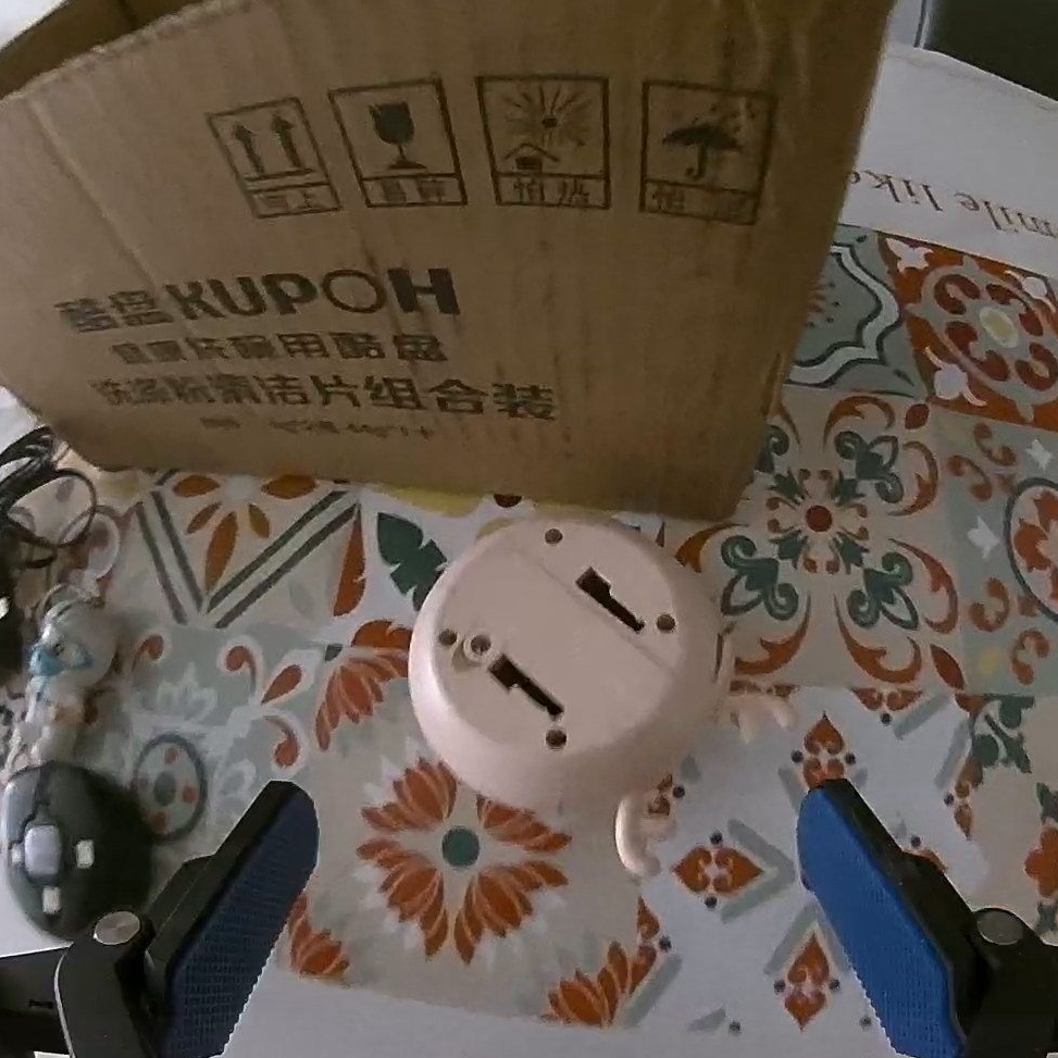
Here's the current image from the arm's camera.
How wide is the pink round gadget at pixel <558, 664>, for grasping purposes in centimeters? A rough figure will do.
7 centimetres.

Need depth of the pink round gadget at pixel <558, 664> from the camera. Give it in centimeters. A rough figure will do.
14 centimetres.

